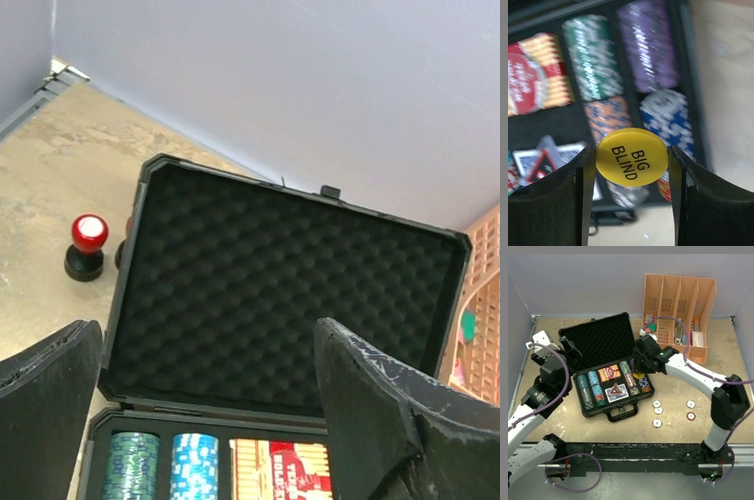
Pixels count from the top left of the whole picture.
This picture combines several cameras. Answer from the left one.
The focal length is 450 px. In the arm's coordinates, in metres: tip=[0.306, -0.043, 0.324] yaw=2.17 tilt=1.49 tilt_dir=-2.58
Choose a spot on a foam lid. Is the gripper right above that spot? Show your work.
Foam lid: at (280, 291)
Going straight down, the gripper lands at: (104, 477)
Gap right in the image ~ 0.130 m
Gap up in the image ~ 0.158 m
Image right, in the arm's axes = (cos(yaw), sin(yaw)) = (cos(2.17), sin(2.17)) = (-0.564, 0.826)
Image up, in the arm's axes = (-sin(yaw), cos(yaw)) = (-0.826, -0.564)
Move = gap right * image right + gap up * image up = 0.130 * (-0.564, 0.826) + 0.158 * (-0.826, -0.564) = (-0.204, 0.018) m
Goal = tip + move = (0.306, -0.043) + (-0.204, 0.018) = (0.102, -0.025) m
Distance to move = sqrt((-0.204)**2 + 0.018**2) = 0.205 m
Lined up (within 0.02 m)? 0.205 >= 0.02, so no
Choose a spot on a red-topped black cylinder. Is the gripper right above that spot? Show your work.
Red-topped black cylinder: at (86, 247)
Going straight down, the gripper lands at: (104, 477)
Gap right in the image ~ -0.051 m
Gap up in the image ~ 0.200 m
Image right, in the arm's axes = (cos(yaw), sin(yaw)) = (cos(2.17), sin(2.17)) = (-0.564, 0.826)
Image up, in the arm's axes = (-sin(yaw), cos(yaw)) = (-0.826, -0.564)
Move = gap right * image right + gap up * image up = -0.051 * (-0.564, 0.826) + 0.200 * (-0.826, -0.564) = (-0.136, -0.155) m
Goal = tip + move = (0.306, -0.043) + (-0.136, -0.155) = (0.170, -0.198) m
Distance to move = sqrt((-0.136)**2 + (-0.155)**2) = 0.206 m
Lined up (within 0.02 m)? 0.206 >= 0.02, so no
